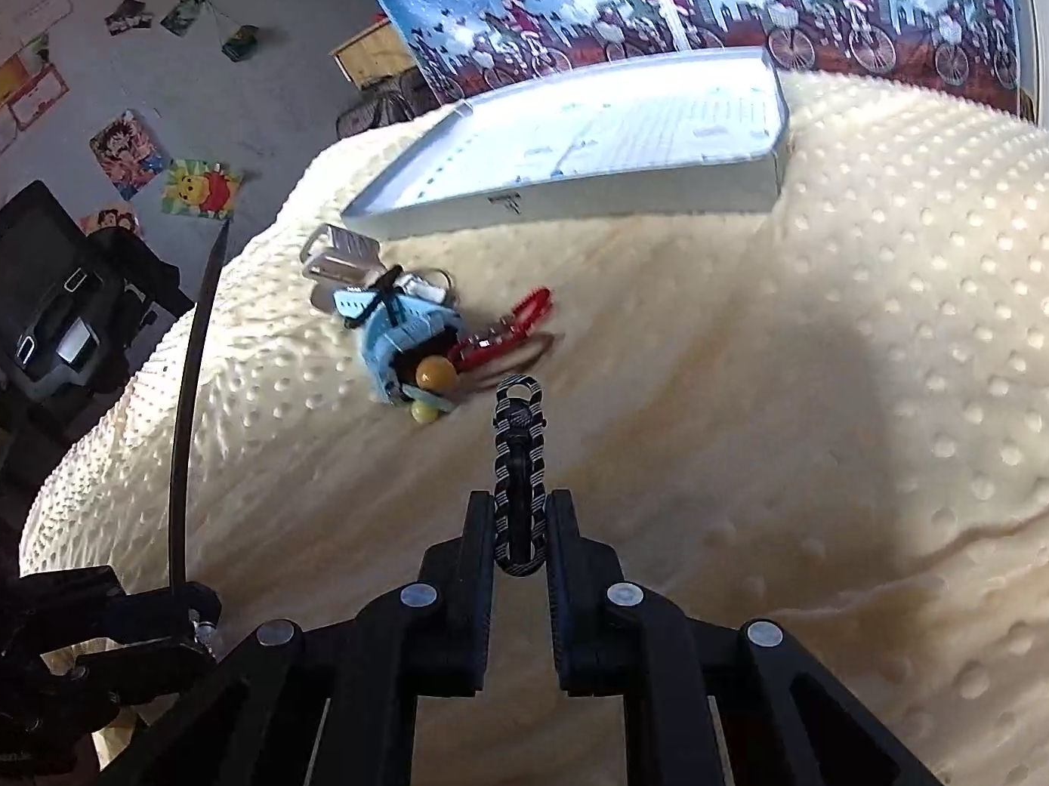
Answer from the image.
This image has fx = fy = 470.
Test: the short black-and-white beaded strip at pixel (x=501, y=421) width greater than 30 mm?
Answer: nope
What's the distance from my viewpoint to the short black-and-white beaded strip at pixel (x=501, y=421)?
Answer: about 132 mm
